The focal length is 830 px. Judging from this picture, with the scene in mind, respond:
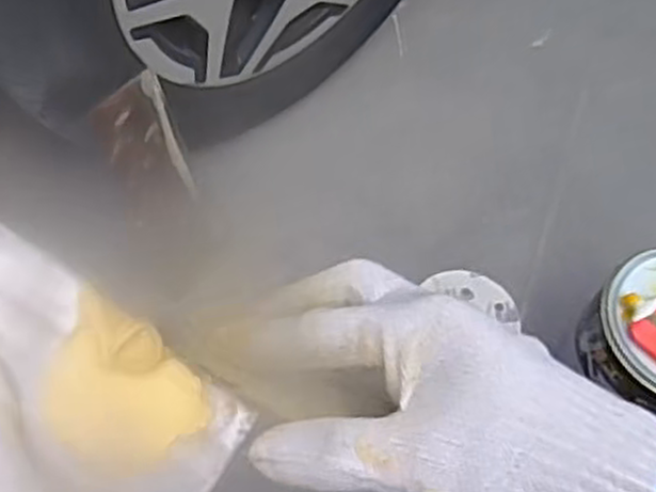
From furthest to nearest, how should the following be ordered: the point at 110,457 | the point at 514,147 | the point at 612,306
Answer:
the point at 514,147 > the point at 612,306 > the point at 110,457

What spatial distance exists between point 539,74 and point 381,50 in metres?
0.215

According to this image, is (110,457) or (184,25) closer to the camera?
(110,457)

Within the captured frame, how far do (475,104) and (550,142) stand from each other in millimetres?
110

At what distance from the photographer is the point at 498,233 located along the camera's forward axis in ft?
3.601

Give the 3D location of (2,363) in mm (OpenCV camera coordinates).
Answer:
(-127, 46, 315)

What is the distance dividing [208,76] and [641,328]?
1.642 feet

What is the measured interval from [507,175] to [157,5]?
0.529 metres

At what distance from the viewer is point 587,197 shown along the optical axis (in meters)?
1.110

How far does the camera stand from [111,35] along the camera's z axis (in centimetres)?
74.0

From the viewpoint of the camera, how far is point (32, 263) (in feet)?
1.067

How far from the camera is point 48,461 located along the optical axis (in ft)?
1.003

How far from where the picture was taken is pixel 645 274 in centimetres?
83.4

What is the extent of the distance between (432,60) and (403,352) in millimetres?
917

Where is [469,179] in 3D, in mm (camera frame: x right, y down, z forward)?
(185, -88, 1130)

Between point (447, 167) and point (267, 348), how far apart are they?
33.34 inches

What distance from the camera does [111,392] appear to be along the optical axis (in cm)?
31.5

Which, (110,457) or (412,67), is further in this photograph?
(412,67)

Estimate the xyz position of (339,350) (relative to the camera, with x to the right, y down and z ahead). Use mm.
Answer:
(4, 40, 325)

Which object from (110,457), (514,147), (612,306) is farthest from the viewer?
(514,147)

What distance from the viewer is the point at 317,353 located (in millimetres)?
327

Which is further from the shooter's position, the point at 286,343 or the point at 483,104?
the point at 483,104

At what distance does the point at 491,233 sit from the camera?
1103mm
